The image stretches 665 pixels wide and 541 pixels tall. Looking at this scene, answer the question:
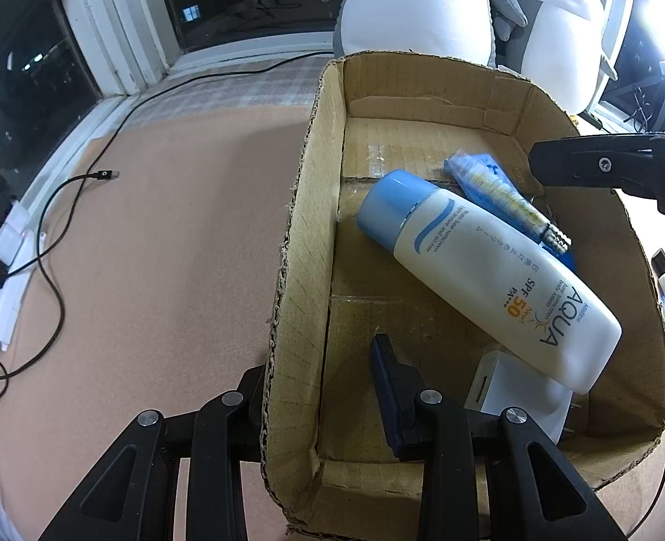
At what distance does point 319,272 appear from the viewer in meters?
0.123

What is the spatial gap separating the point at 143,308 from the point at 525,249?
0.695 ft

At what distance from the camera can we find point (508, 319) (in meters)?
0.098

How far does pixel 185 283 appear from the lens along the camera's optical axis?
0.527ft

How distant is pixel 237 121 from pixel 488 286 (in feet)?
0.827

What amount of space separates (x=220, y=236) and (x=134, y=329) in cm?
8.3

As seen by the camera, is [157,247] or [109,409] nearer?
[109,409]

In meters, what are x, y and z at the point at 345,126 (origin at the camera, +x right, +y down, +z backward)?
(0.010, -0.114, -0.208)

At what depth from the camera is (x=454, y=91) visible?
0.187 meters

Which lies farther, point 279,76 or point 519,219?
point 279,76

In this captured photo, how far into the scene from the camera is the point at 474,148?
0.194 meters

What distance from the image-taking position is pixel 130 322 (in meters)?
0.150

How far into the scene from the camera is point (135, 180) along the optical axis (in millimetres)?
214

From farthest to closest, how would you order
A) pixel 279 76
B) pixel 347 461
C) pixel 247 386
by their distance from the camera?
pixel 279 76 → pixel 347 461 → pixel 247 386

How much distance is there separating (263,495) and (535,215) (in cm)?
19.4

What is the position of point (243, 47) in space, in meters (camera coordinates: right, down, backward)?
(-0.135, -0.338, -0.325)

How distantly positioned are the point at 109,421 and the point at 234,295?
0.395ft

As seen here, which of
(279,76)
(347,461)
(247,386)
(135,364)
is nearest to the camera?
(247,386)

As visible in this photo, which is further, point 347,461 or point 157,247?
point 157,247

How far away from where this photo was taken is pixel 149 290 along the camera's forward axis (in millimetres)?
160

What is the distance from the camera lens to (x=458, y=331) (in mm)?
130

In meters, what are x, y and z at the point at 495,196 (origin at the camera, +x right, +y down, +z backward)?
(0.091, -0.041, -0.138)

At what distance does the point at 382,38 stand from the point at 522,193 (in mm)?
189
